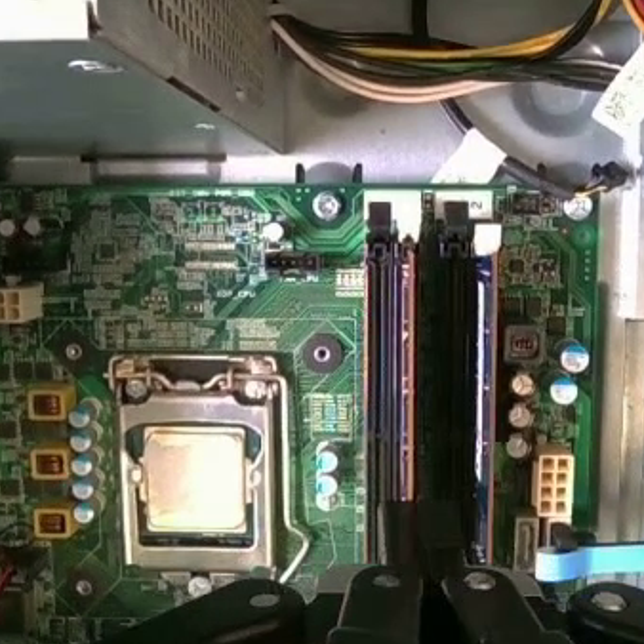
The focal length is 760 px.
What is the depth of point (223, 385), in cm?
22.3
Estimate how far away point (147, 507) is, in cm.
22.6
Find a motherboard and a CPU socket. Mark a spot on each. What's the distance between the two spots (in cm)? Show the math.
Motherboard: at (130, 399), depth ≈ 22.6 cm
CPU socket: at (201, 418), depth ≈ 22.2 cm
Difference in the image plane ≈ 2.3 cm
Depth difference = 22.6 - 22.2 = 0.4 cm
Distance = sqrt(difference in the image plane^2 + depth difference^2) = sqrt(2.3^2 + 0.4^2) = 2.3 cm
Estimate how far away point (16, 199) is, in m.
0.221
